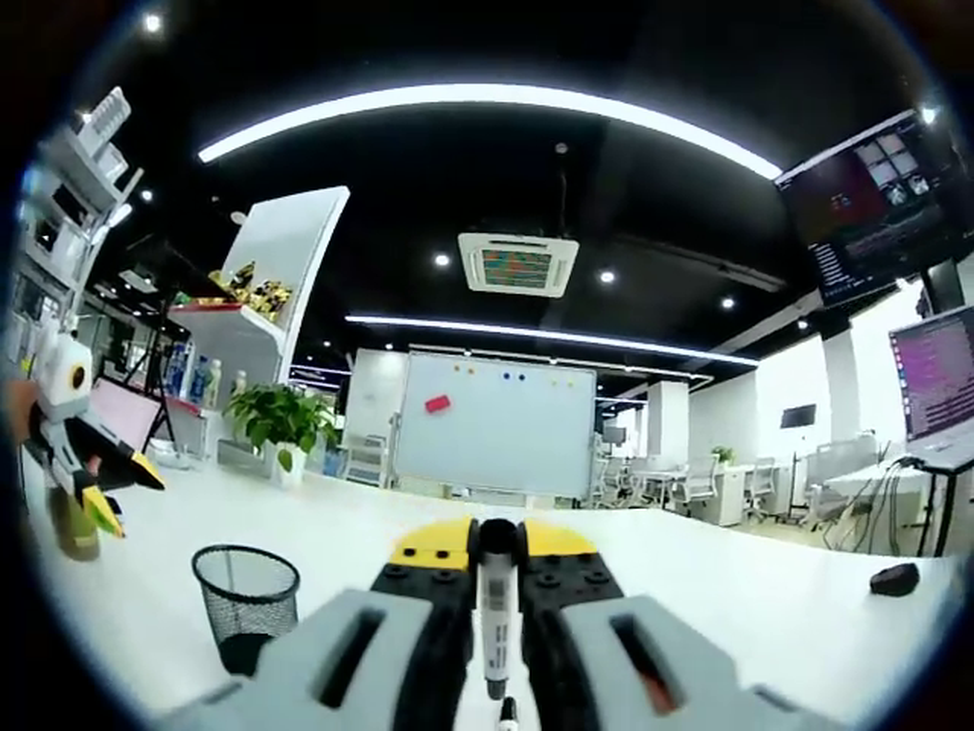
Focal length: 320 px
Need the whiteboard at (512, 433)'s length. Answer: about 87.2 centimetres
Measure how far the potted plant at (282, 418) and the whiteboard at (512, 433) are from each other. Answer: about 94.4 centimetres
Ignore everything else; how wide is the whiteboard at (512, 433)? Answer: about 57.1 centimetres
